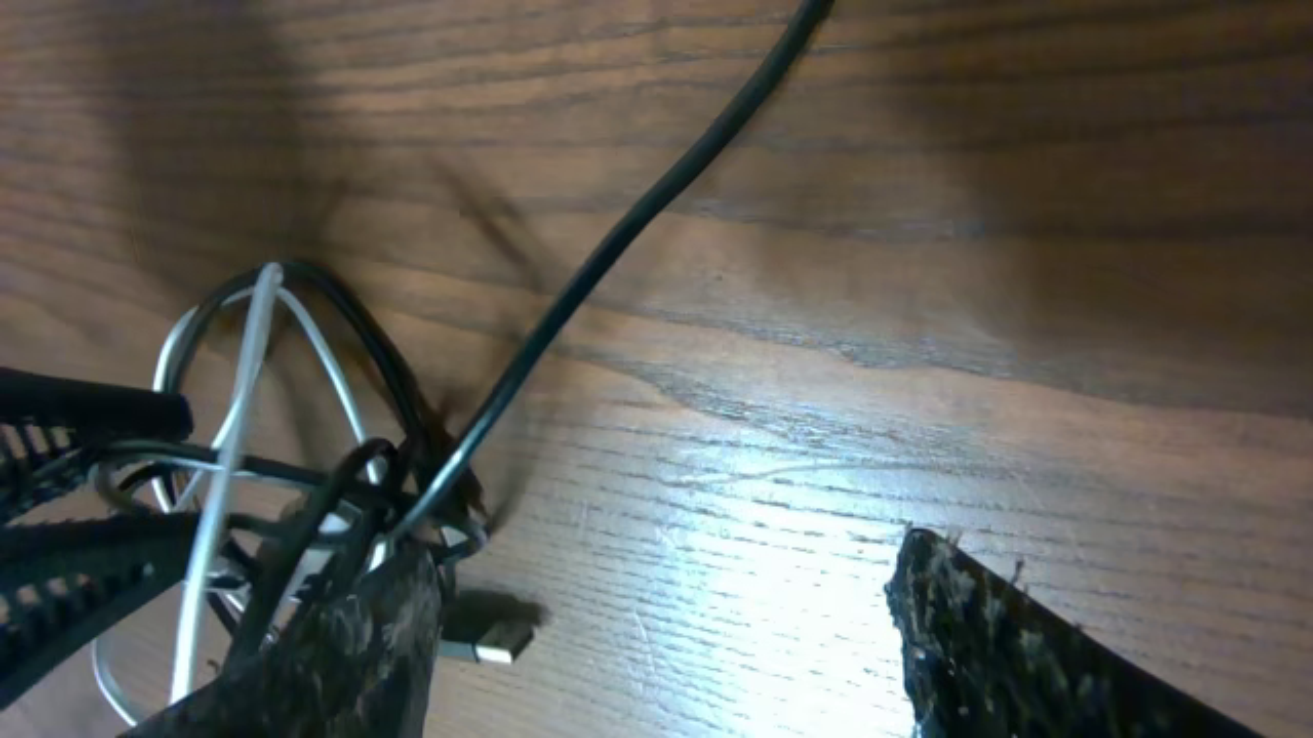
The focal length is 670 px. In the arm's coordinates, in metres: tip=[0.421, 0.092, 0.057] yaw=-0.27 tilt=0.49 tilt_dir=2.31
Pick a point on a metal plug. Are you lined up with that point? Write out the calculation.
Metal plug: at (489, 636)
Spot straight below the gripper: (768, 471)
Offset right in the image ~ -0.079 m
Offset up in the image ~ -0.059 m
Image right, in the arm's axes = (cos(yaw), sin(yaw)) = (cos(-0.27), sin(-0.27)) = (0.964, -0.267)
Image up, in the arm's axes = (-sin(yaw), cos(yaw)) = (0.267, 0.964)
Move = offset right * image right + offset up * image up = -0.079 * (0.964, -0.267) + (-0.059) * (0.267, 0.964) = (-0.092, -0.036) m
Goal = tip + move = (0.421, 0.092) + (-0.092, -0.036) = (0.329, 0.056) m
Distance to move = sqrt((-0.092)**2 + (-0.036)**2) = 0.099 m
Lined up (within 0.02 m)? 0.099 >= 0.02, so no
